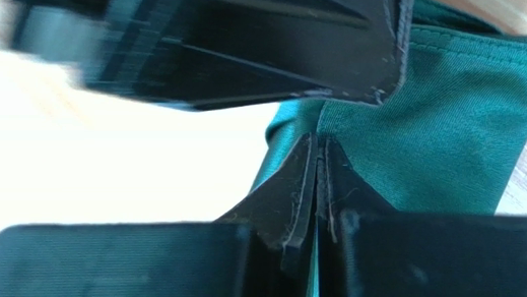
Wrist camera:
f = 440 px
1. If this photo were rotated 90 degrees counterclockwise, would the cloth at (431, 144) end up nearer the top or bottom? Answer in JSON.
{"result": "top"}
2. Swinging the camera to the left, is the cloth at (431, 144) lost from view later or earlier than the middle of the current shot? Answer in JSON.
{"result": "earlier"}
